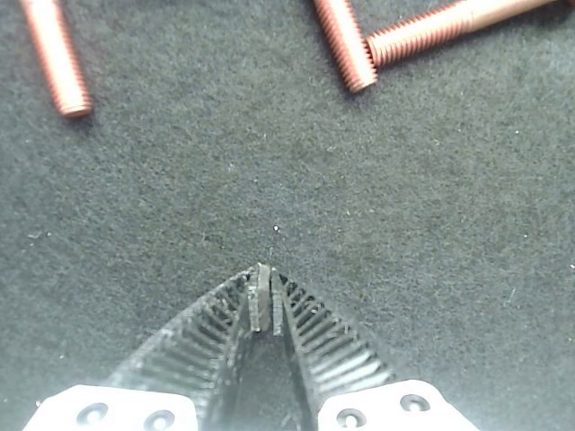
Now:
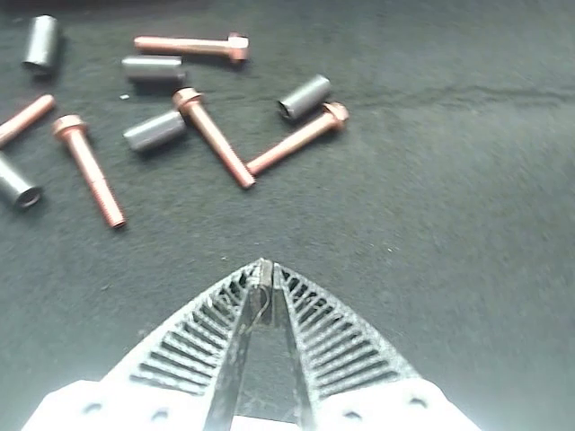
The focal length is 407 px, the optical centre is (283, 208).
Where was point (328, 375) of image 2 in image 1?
moved
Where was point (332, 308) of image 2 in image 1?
on the gripper
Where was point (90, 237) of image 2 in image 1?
[18, 125]
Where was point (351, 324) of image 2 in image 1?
on the gripper
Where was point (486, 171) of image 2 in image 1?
out of view
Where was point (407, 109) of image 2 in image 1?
out of view
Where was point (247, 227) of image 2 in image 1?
[335, 176]
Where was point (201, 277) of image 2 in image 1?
[225, 257]
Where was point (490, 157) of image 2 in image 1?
out of view
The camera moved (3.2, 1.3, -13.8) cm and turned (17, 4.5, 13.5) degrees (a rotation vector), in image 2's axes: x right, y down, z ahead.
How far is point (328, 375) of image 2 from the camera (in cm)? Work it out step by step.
In image 1: it moved, so can't triangulate
Depth ≈ 8.5 cm
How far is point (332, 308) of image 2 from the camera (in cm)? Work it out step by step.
In image 1: it moves with the camera, so can't triangulate
Depth ≈ 10.6 cm
